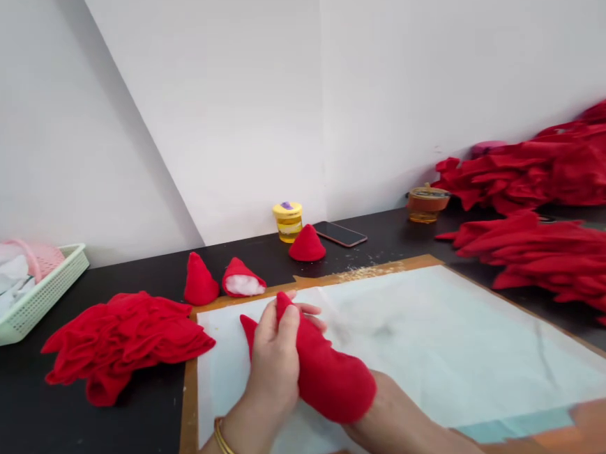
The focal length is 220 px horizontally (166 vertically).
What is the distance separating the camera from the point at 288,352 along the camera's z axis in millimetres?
244

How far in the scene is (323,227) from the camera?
0.83 meters

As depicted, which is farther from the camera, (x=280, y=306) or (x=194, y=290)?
(x=194, y=290)

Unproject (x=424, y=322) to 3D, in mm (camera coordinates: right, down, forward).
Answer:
(170, 190, 409)

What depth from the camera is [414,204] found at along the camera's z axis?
0.74 meters

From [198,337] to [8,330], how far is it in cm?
41.5

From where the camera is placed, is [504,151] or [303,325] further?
[504,151]

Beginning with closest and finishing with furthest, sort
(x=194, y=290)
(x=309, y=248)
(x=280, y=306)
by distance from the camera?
1. (x=280, y=306)
2. (x=194, y=290)
3. (x=309, y=248)

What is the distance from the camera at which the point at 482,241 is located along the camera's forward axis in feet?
1.90

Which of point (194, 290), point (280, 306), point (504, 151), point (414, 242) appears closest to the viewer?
point (280, 306)

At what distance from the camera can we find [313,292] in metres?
0.50

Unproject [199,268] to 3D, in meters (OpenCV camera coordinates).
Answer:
(-0.219, 0.121, 0.436)

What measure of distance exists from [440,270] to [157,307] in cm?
58.4

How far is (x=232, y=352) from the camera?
367 millimetres

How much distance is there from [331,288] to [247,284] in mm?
180

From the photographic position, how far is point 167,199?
0.54m

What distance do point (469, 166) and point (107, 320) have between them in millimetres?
1095

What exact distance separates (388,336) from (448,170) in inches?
30.49

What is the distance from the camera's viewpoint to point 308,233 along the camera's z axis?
21.52 inches

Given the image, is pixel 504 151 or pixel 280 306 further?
pixel 504 151

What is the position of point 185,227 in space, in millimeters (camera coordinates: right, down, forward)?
(-356, 3, 607)

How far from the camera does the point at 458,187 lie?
0.86 m

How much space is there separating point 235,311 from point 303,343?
225mm
